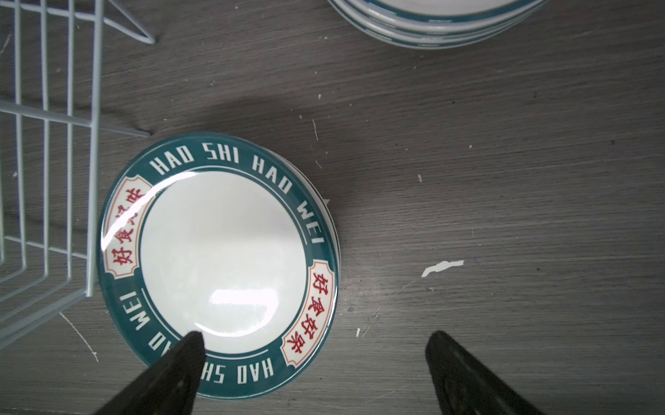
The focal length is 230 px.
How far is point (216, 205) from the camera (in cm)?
16.8
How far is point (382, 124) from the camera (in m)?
0.18
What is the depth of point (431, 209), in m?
0.19
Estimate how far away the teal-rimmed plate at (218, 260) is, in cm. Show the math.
True span ≈ 17.4 cm
Opposite edges: (98, 260), (338, 272)
Span in pixels = √((338 - 98)² + (272 - 260)²) = 240 px
Depth = focal length × true span / span in pixels = 230 × 17.4 / 240 = 16.7 cm
